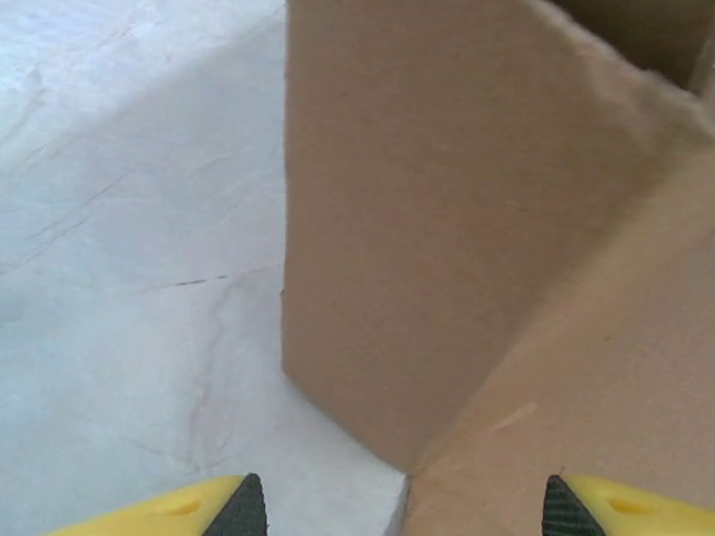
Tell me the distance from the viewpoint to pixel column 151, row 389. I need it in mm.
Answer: 199 millimetres
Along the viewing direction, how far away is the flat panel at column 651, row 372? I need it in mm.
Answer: 207 millimetres
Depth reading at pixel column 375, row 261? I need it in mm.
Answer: 118 millimetres
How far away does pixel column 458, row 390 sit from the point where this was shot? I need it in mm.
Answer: 129 millimetres
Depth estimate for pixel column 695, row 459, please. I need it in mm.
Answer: 190 millimetres
